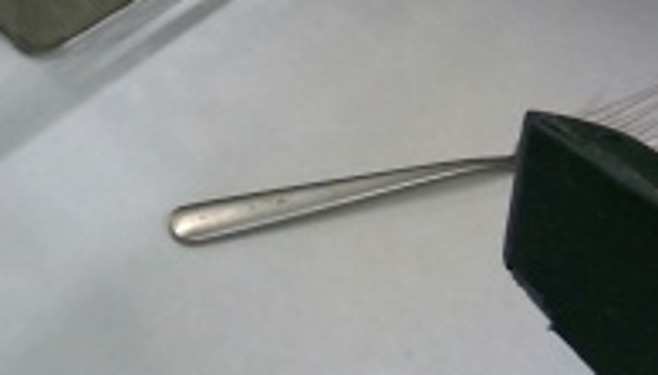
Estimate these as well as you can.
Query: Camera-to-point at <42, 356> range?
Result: 19.3 centimeters
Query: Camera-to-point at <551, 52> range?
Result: 33.0 centimeters
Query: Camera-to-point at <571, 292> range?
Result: 9.6 centimeters
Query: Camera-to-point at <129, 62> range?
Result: 26.0 centimeters
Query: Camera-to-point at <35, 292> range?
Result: 20.3 centimeters
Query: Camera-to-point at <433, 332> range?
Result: 23.5 centimeters
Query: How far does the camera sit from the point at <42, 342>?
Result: 19.5 centimeters
